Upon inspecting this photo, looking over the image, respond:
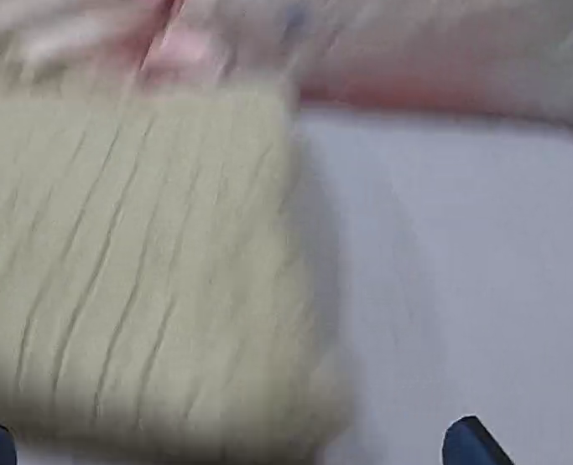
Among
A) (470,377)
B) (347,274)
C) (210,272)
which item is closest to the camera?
(210,272)

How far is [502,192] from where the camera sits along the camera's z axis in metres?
0.34

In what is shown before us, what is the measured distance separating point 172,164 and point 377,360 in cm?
13.3

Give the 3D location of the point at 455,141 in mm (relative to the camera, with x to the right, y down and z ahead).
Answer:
(133, -73, 383)

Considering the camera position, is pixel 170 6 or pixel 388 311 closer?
pixel 388 311

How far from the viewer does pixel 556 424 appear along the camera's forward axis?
21.4cm

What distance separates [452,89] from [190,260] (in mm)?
275

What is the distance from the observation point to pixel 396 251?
0.939ft

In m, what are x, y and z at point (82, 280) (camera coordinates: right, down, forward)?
(-0.078, 0.018, 0.185)

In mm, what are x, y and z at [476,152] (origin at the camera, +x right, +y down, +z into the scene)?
(147, -63, 374)

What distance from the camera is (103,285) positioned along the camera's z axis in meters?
0.18

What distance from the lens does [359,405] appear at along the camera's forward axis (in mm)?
220

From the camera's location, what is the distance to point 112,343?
170 millimetres

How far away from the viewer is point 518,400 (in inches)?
8.76

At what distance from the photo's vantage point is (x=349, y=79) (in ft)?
1.22

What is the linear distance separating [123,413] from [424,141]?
0.30 m

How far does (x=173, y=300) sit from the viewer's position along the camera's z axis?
0.599ft

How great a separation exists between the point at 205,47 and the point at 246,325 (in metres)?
0.26

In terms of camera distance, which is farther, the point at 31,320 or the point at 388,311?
the point at 388,311

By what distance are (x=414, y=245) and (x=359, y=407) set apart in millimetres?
108

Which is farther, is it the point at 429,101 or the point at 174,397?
the point at 429,101

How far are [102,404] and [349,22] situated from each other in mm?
301

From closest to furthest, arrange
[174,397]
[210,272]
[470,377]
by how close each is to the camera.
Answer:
[174,397]
[210,272]
[470,377]
